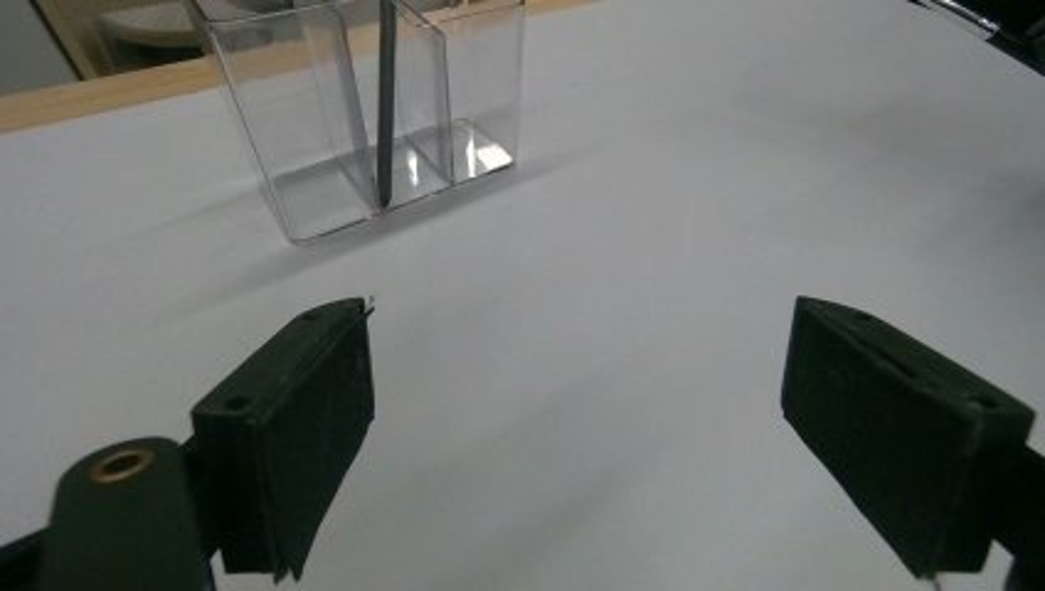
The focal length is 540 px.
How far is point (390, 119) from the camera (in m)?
0.232
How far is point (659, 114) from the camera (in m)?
0.341
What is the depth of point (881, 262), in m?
0.258
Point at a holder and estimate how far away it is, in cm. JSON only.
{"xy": [370, 80], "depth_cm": 21.5}
